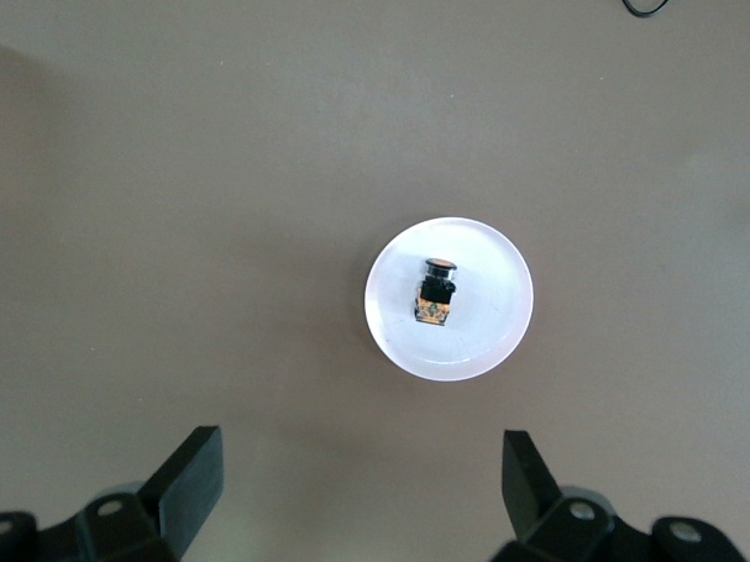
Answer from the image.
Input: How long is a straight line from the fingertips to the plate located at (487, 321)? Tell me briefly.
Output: 399 mm away.
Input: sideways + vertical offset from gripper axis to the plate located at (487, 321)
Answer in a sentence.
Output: The gripper should go 116 mm to the right and 46 mm down.
